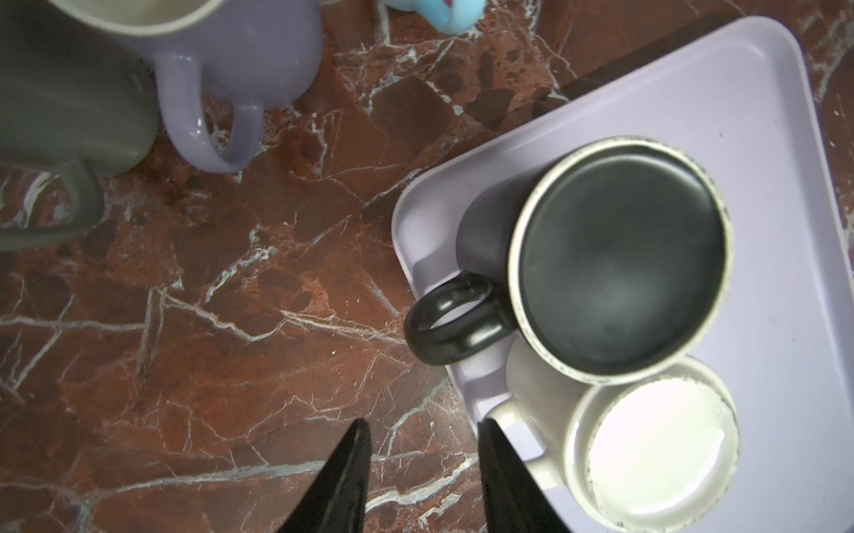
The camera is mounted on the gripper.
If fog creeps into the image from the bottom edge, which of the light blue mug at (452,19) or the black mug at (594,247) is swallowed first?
the black mug
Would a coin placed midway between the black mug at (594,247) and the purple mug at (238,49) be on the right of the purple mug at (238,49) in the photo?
yes
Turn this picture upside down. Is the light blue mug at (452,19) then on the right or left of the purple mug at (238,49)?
left
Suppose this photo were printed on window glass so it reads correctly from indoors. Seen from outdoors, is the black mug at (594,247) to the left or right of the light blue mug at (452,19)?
left
